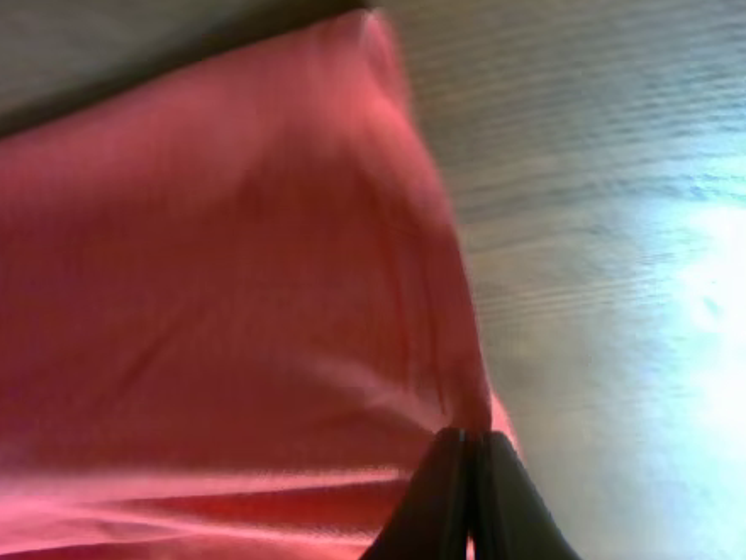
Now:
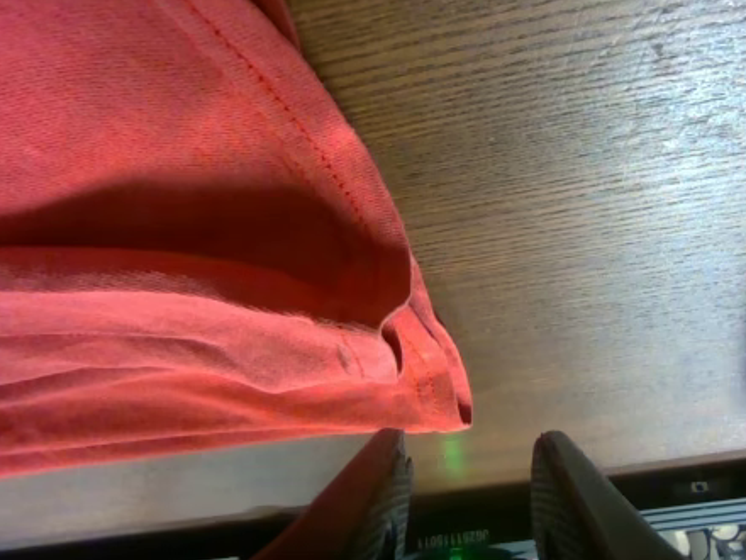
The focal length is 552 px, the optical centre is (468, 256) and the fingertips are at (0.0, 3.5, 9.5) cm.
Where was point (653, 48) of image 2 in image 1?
[706, 303]
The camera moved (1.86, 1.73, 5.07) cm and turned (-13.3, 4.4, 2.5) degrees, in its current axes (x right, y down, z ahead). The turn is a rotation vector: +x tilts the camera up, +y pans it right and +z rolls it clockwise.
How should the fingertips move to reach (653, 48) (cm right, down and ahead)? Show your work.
Match in image 1: (706, 303)
Lens distortion: small
With the camera's turn undone = (706, 303) rotated by (13.3, -4.4, -2.5) degrees = (658, 165)
Shift in y = 165 - 48 = 117 px
Pixels from centre = 165 - 256 = -91 px
Depth = (focal length · move down - pixels from centre · move ahead) / shift = (552 · 1.73 - (-91) · 5.07) / 117 = (954.96 - (-461.37)) / 117 = 1416.33 / 117 = 12.1 cm
Right of the camera = (x - centre x) · depth / focal length = (653 - 468) · 12.1 / 552 = 4.1 cm
Down from the camera = (y - centre y) · depth / focal length = (48 - 256) · 12.1 / 552 = -4.6 cm
Offset = (right, down, depth) - fingertips = (4.1, -4.6, 12.1) - (0.0, 3.5, 9.5) = (4.1, -8.1, 2.6) cm
Between the fingers? no
